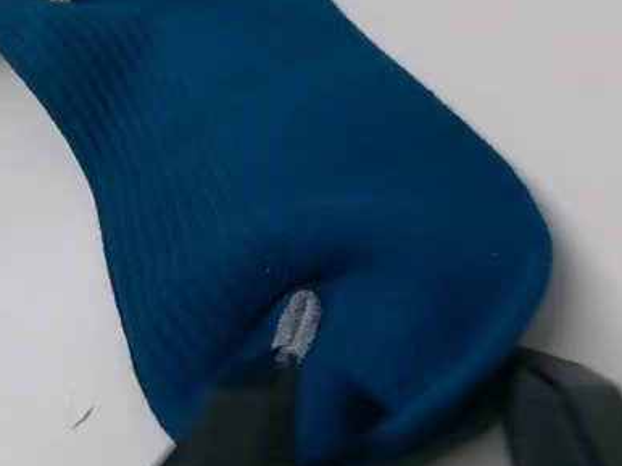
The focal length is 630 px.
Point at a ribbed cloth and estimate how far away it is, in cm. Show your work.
Location: (266, 160)
Edge pixels: (108, 263), (438, 102)
Apparent size = sqrt((438 - 108)^2 + (263 - 102)^2) = 367 px
Physical size: about 7.9 cm
Distance = focal length * physical size / apparent size = 630 * 7.9 / 367 = 13.6 cm
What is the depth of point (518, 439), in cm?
8.7
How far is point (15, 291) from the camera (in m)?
0.167
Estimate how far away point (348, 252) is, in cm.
11.5
